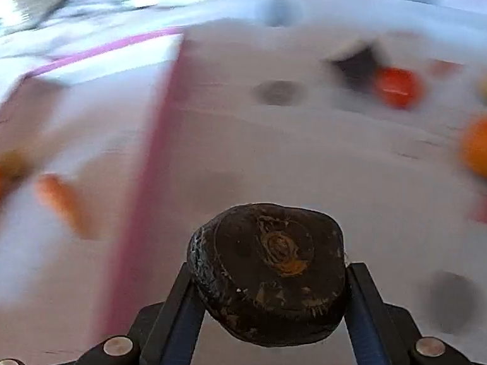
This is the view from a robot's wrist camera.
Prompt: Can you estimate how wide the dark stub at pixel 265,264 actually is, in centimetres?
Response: Around 4.4 centimetres, I'd say.

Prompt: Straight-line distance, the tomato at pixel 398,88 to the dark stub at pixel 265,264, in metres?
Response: Around 0.177 metres.

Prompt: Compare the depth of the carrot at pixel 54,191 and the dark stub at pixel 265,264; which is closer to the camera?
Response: That would be the dark stub.

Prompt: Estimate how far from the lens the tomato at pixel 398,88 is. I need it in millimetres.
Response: The depth is 241 millimetres.

